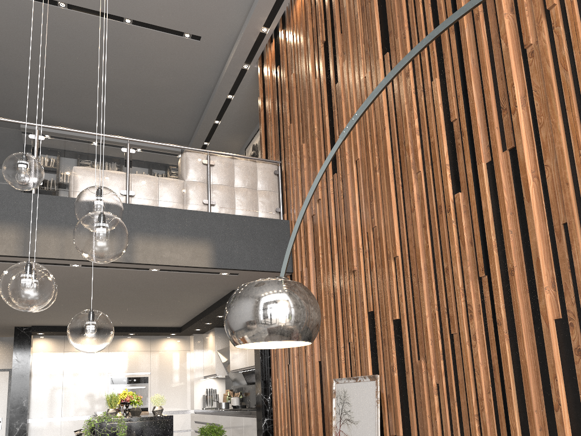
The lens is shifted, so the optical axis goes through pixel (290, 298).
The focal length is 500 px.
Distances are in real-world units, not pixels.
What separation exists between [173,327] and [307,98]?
205 inches

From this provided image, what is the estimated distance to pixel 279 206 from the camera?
5690mm

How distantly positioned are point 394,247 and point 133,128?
651 centimetres

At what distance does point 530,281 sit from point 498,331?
330 mm

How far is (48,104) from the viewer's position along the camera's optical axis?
7759 millimetres

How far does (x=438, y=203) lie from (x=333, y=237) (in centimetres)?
142

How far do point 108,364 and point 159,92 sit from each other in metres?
4.72

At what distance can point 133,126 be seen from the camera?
8477 millimetres

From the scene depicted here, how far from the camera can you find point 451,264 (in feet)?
10.4

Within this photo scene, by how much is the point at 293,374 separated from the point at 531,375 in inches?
120

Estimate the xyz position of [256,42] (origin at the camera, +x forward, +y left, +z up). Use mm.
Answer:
(6326, 437, 3267)

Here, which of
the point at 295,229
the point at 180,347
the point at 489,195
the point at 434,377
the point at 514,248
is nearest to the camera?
the point at 295,229

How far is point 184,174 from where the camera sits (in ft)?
17.2

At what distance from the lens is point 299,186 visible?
17.5 ft

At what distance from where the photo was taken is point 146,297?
20.9 feet

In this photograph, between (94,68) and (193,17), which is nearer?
(193,17)

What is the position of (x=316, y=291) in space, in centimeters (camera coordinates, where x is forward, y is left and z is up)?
(492, -26, 7)

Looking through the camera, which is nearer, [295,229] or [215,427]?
[295,229]

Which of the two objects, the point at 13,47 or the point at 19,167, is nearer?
the point at 19,167

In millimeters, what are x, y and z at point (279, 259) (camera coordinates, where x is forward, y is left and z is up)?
(5411, 121, 433)

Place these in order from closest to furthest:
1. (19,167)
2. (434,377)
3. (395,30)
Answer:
(19,167)
(434,377)
(395,30)

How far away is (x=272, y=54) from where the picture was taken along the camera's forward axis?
6.26 m

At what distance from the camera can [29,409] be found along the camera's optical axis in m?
8.32
